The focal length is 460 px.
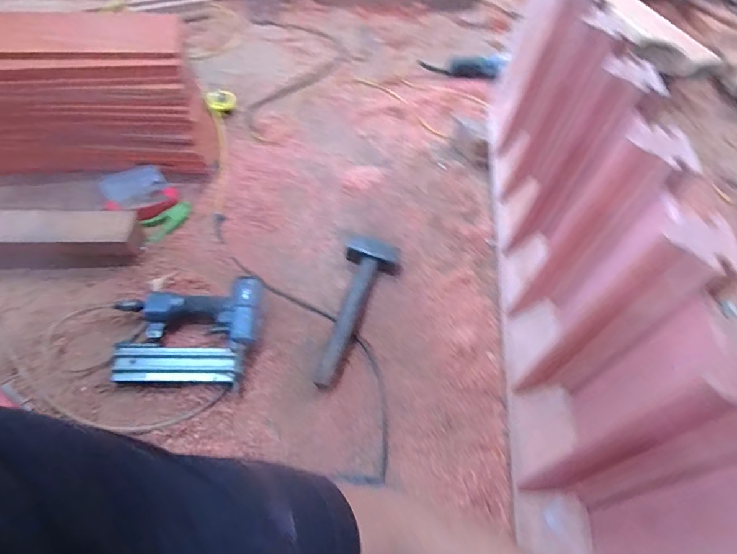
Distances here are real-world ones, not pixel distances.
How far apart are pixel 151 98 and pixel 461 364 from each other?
0.821 meters

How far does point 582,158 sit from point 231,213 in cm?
72.5

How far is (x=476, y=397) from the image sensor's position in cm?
81.3

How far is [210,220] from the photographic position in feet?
3.368

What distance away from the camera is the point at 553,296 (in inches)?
27.63

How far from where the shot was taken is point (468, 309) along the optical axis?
3.046 feet

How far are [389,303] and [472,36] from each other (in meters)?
1.160

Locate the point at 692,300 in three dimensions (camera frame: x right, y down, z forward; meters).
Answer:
(0.299, 0.022, 0.423)

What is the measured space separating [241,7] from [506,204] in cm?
126.2

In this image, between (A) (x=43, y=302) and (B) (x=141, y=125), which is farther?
(B) (x=141, y=125)

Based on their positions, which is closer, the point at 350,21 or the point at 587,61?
the point at 587,61

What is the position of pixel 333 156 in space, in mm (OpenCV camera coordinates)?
(-91, -310, 1184)

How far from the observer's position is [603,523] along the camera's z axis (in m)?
0.499

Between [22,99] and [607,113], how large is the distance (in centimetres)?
105.9

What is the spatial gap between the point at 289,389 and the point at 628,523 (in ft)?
1.769

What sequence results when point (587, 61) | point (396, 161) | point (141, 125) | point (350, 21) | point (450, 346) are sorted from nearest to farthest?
point (587, 61) → point (450, 346) → point (141, 125) → point (396, 161) → point (350, 21)

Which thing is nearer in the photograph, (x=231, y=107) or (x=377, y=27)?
(x=231, y=107)

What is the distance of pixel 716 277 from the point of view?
0.403 metres

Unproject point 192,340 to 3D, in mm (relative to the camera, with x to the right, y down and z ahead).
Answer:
(-324, 117, 844)

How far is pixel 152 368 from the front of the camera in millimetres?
787

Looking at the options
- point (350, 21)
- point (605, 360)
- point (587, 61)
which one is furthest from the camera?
point (350, 21)

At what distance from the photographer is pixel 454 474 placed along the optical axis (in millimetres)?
743

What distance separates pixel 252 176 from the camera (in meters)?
1.111
